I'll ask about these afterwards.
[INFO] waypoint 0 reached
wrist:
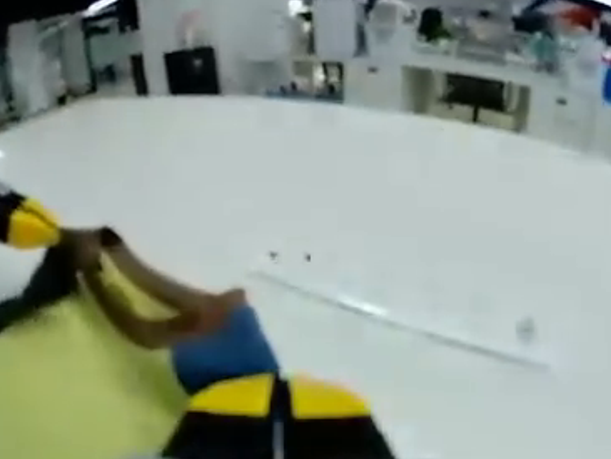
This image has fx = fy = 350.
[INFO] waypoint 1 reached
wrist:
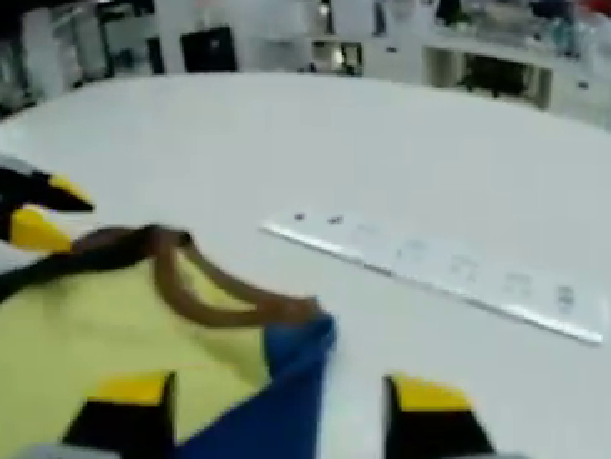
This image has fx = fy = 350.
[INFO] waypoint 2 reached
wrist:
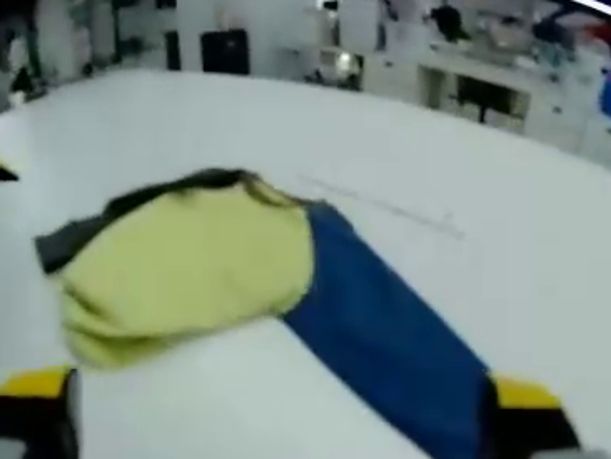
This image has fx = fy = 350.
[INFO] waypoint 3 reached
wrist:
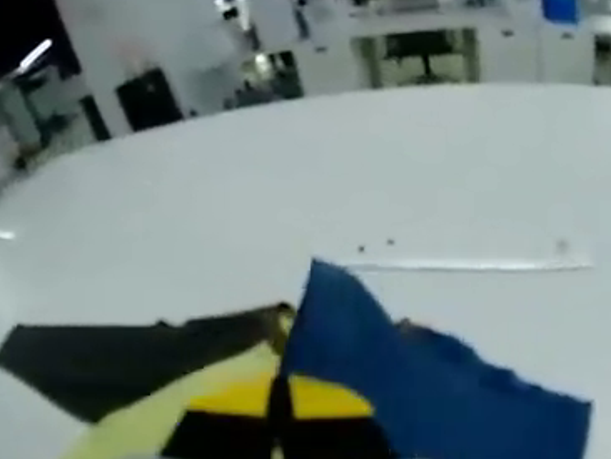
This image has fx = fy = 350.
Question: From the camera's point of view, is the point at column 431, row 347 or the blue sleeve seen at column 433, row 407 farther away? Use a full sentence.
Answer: From the camera's viewpoint, the farther of the blue sleeve seen at column 433, row 407 and the point at column 431, row 347 is the point at column 431, row 347.

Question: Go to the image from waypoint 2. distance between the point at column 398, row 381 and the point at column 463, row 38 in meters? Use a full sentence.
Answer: Measured point to point, the point at column 398, row 381 and the point at column 463, row 38 are 5.7 m apart.

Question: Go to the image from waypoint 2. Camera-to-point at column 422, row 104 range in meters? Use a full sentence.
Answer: Seen from the camera, the point at column 422, row 104 lies at a depth of 2.4 m.

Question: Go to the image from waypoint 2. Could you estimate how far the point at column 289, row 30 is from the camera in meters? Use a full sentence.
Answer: The depth of the point at column 289, row 30 is 2.6 m.

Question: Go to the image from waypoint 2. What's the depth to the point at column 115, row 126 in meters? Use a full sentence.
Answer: The image puts the point at column 115, row 126 at a depth of 0.8 m.

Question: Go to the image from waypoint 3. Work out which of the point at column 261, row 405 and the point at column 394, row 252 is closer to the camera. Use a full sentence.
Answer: Weighing the point at column 261, row 405 against the point at column 394, row 252 for camera distance, the nearer is the point at column 261, row 405.

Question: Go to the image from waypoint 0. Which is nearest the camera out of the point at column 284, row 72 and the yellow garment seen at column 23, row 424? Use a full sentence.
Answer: Of the point at column 284, row 72 and the yellow garment seen at column 23, row 424, the shallower in depth is the yellow garment seen at column 23, row 424.

